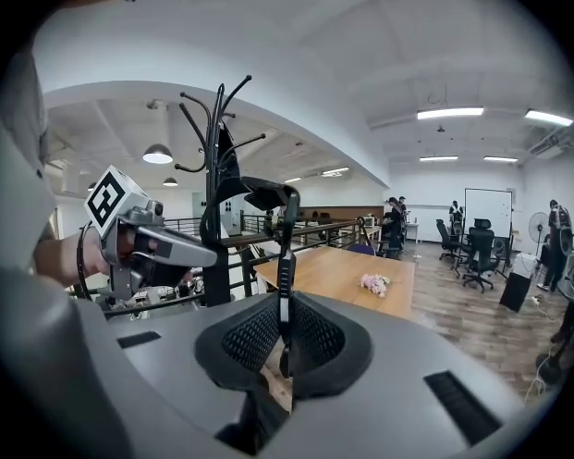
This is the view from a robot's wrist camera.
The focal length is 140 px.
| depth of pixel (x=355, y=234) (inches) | 110 |
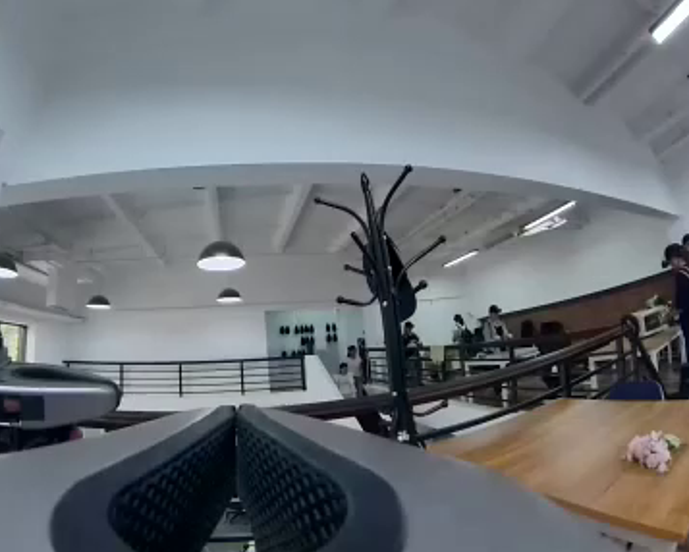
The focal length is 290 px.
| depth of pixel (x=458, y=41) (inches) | 90 |
